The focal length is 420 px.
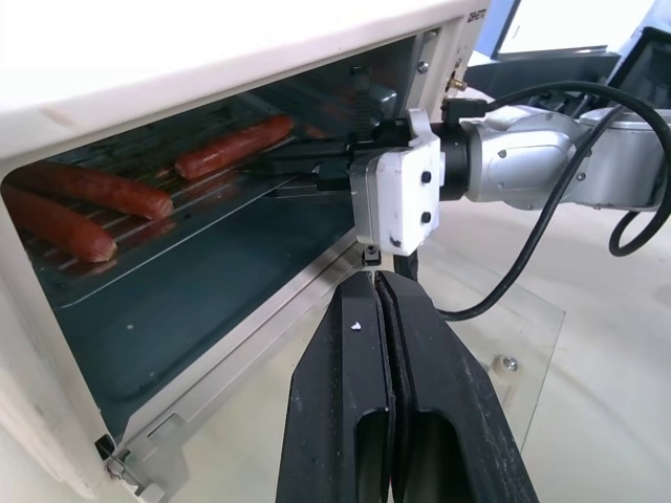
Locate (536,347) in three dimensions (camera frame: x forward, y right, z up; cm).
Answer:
(29.6, 14.5, -6.8)

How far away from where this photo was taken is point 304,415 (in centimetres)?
5.9

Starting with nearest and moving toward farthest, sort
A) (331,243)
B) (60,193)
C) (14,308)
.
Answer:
(14,308)
(60,193)
(331,243)

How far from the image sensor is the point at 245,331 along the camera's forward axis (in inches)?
9.21

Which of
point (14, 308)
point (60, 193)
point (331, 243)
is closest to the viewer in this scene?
point (14, 308)

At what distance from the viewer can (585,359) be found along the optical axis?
0.975 feet

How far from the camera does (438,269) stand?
13.07 inches

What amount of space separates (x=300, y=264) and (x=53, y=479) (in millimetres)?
173

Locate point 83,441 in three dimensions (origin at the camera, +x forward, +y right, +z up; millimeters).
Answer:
(144, -90, -67)

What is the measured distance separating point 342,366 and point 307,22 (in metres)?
0.116

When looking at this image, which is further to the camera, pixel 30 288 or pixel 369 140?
pixel 369 140

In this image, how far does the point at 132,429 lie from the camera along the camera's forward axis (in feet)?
0.595

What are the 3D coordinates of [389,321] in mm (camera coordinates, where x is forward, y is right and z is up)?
(76, 10, -12)

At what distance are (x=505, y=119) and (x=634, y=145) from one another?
0.224 feet

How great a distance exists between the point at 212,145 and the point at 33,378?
190 millimetres

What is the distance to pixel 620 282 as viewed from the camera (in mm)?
370

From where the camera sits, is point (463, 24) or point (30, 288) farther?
point (463, 24)

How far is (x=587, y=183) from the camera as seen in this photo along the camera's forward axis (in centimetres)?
23.6

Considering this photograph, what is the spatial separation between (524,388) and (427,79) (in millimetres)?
210

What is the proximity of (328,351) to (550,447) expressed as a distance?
238 millimetres

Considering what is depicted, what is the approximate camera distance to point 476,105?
0.235 metres

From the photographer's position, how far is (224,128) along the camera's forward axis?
11.77 inches

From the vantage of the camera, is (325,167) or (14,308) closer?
(14,308)
